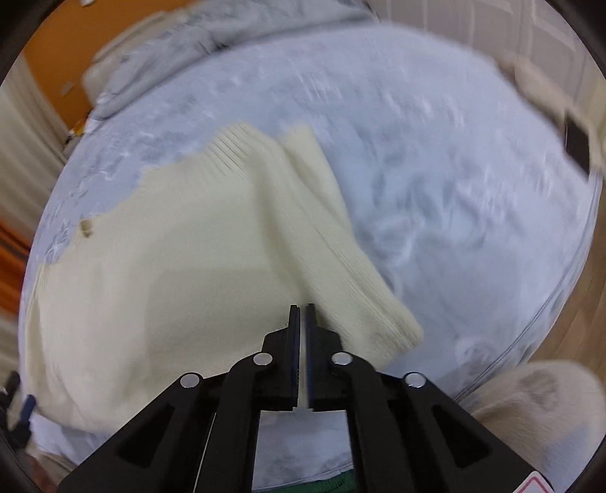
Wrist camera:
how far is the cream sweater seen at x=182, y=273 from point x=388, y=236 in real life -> 16.3 cm
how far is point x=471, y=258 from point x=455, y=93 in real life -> 33.9 cm
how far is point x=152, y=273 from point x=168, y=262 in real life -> 2.1 cm
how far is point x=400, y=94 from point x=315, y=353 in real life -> 36.9 cm
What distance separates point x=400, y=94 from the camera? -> 27.6 cm
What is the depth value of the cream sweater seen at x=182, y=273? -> 16.3 cm
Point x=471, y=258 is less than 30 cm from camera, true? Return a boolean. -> true
